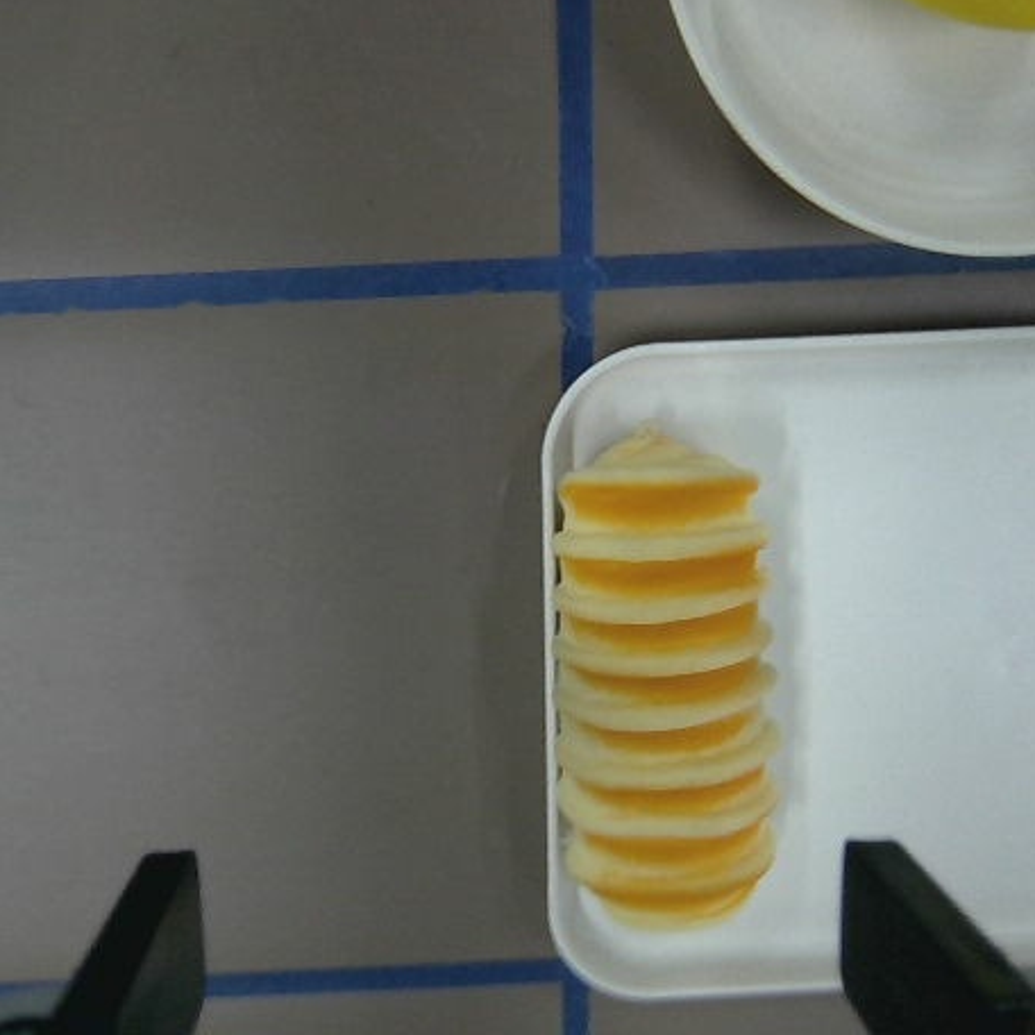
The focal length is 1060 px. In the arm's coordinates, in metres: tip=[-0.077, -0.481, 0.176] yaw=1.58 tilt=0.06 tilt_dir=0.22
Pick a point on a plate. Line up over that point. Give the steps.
Plate: at (958, 500)
Spot straight below the gripper: (466, 576)
Offset right in the picture ≈ 0.155 m
Offset up in the picture ≈ 0.021 m
Picture right, in the arm's axes = (cos(yaw), sin(yaw)) = (cos(1.58), sin(1.58)) = (-0.009, 1.000)
Picture up, in the arm's axes = (-sin(yaw), cos(yaw)) = (-1.000, -0.009)
Move = offset right × picture right + offset up × picture up = 0.155 × (-0.009, 1.000) + 0.021 × (-1.000, -0.009) = (-0.022, 0.155) m
New position = tip + move = (-0.077, -0.481) + (-0.022, 0.155) = (-0.099, -0.326) m
Length of the move = √((-0.022)² + 0.155²) = 0.157 m
Lined up already (within 0.02 m)? 0.157 ≥ 0.02, so no
